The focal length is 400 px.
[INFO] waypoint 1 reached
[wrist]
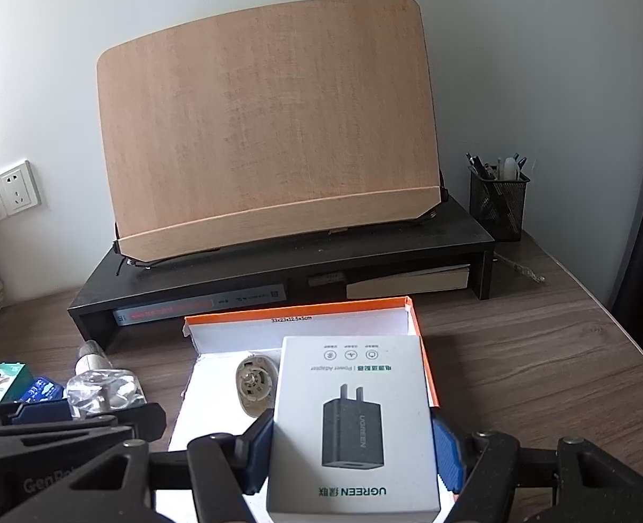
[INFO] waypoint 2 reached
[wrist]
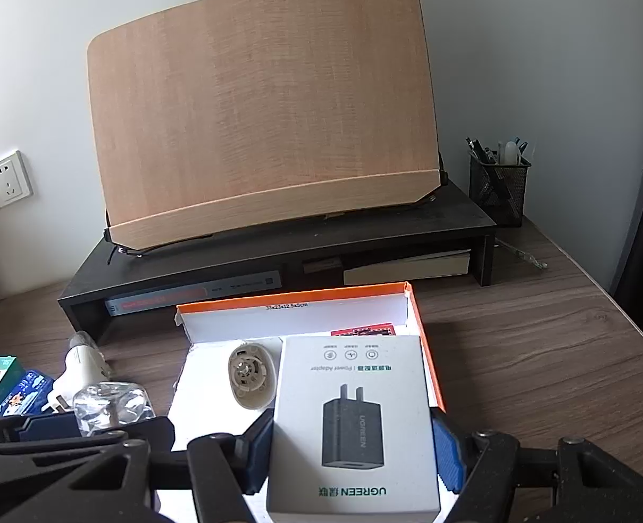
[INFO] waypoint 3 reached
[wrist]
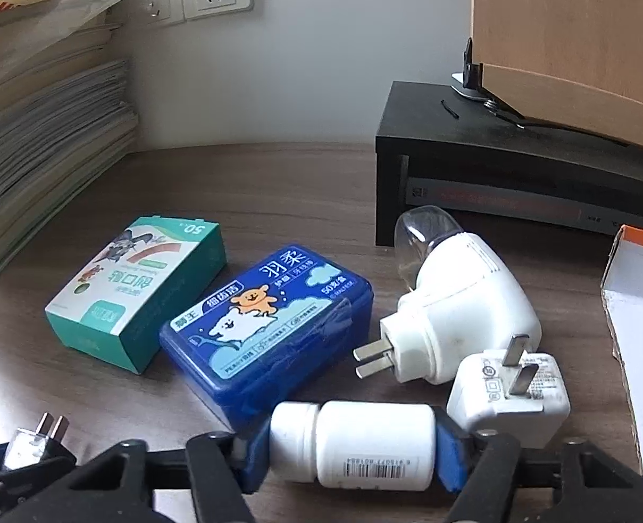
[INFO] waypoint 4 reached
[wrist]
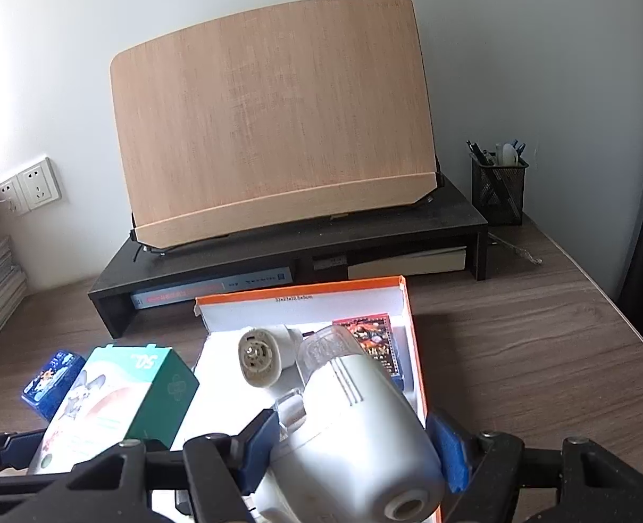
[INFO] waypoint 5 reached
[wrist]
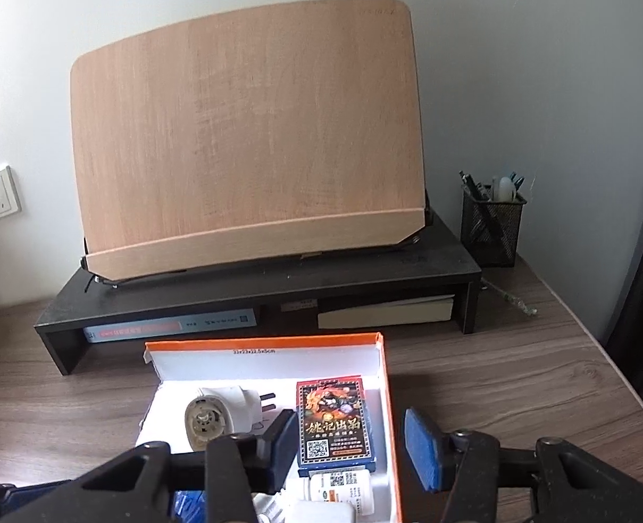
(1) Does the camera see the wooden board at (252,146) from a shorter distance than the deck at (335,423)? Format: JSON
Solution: {"answer": false}
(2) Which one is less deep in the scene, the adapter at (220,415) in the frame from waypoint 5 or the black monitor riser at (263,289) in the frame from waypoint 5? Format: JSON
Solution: {"answer": "adapter"}
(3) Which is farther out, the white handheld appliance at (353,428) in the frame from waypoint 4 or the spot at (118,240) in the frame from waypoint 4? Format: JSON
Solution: {"answer": "spot at (118,240) in the frame from waypoint 4"}
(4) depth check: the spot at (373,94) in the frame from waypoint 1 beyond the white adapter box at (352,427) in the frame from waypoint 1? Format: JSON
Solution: {"answer": true}
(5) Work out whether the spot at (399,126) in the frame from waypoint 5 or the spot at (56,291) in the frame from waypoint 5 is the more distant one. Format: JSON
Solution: {"answer": "spot at (56,291) in the frame from waypoint 5"}
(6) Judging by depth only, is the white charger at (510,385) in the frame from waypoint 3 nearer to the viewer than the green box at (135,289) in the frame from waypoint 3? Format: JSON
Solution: {"answer": true}
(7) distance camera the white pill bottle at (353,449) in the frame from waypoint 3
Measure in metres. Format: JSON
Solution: {"answer_m": 0.112}
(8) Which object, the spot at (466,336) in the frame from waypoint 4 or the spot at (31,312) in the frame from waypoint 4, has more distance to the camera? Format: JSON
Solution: {"answer": "spot at (31,312) in the frame from waypoint 4"}
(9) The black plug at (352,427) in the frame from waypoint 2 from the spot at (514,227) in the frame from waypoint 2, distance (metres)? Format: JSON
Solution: {"answer_m": 0.506}
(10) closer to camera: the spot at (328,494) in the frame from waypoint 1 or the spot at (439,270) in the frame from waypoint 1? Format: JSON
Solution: {"answer": "spot at (328,494) in the frame from waypoint 1"}
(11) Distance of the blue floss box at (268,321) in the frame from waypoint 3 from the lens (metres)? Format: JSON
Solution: {"answer_m": 0.165}
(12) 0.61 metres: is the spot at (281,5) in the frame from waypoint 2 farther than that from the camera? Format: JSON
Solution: {"answer": false}
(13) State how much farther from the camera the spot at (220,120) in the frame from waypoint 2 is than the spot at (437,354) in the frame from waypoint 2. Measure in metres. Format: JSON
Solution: {"answer_m": 0.066}
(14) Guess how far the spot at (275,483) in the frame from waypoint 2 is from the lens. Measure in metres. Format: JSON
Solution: {"answer_m": 0.103}
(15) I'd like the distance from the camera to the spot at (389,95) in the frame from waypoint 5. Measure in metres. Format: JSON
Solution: {"answer_m": 0.383}
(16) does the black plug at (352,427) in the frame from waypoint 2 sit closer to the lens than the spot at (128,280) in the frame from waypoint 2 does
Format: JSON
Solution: {"answer": true}
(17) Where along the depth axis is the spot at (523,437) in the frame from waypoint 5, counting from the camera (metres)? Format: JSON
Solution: {"answer_m": 0.269}
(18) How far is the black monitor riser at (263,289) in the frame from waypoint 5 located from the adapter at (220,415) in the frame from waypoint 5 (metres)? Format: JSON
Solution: {"answer_m": 0.131}
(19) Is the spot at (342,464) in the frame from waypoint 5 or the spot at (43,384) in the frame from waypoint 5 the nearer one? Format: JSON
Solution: {"answer": "spot at (342,464) in the frame from waypoint 5"}
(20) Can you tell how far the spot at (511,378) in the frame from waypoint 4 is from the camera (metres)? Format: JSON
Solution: {"answer_m": 0.313}
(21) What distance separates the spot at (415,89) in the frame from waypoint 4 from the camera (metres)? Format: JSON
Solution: {"answer_m": 0.436}
